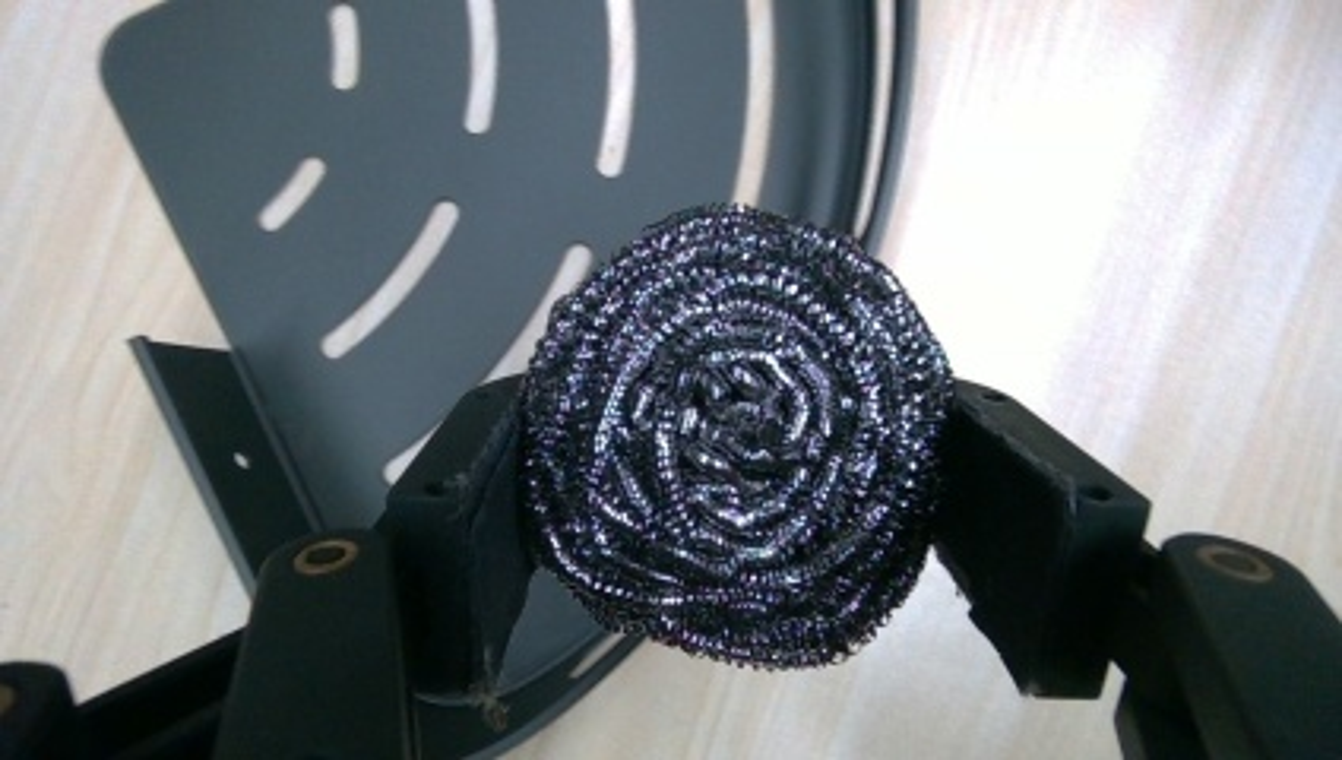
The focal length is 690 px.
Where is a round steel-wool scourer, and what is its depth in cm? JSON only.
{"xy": [739, 391], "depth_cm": 8.3}
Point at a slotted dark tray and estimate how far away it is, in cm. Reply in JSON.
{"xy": [299, 410], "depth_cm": 19.5}
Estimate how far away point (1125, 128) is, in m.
0.200
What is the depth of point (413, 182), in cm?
19.8
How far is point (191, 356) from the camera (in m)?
0.175
